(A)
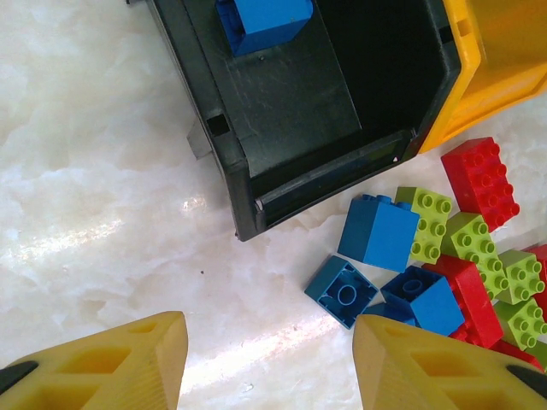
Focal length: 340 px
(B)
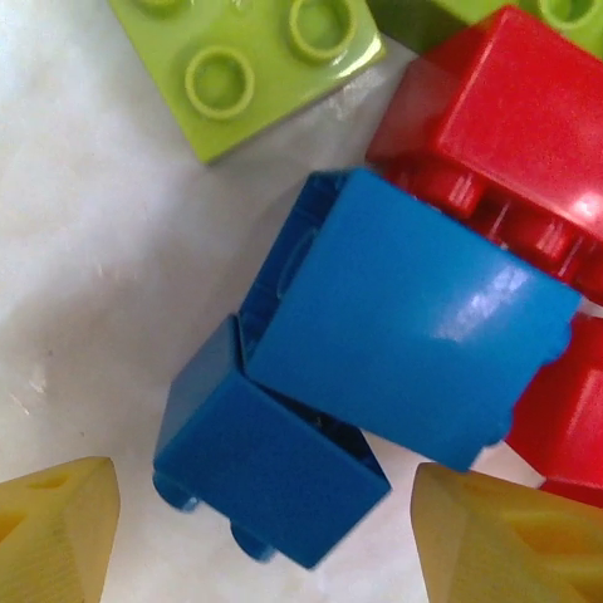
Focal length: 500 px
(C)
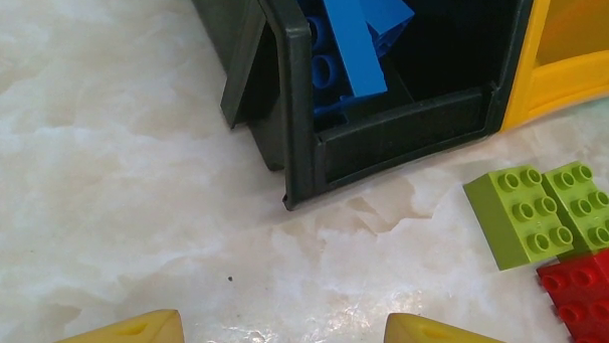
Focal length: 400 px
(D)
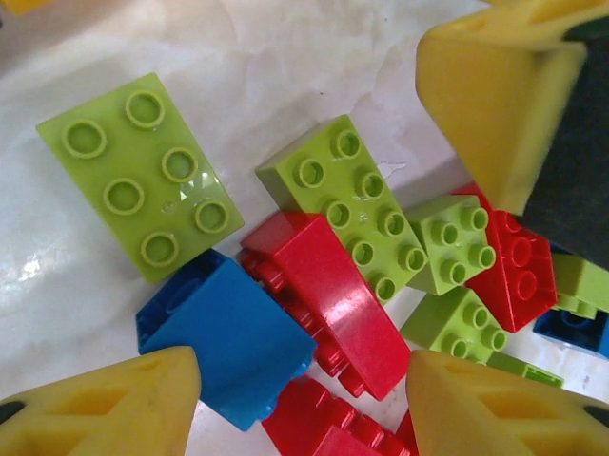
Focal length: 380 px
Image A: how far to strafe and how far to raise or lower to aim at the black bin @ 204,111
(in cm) Slide 2.4 centimetres left and 5.0 centimetres up.
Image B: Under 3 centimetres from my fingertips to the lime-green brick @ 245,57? Nope.
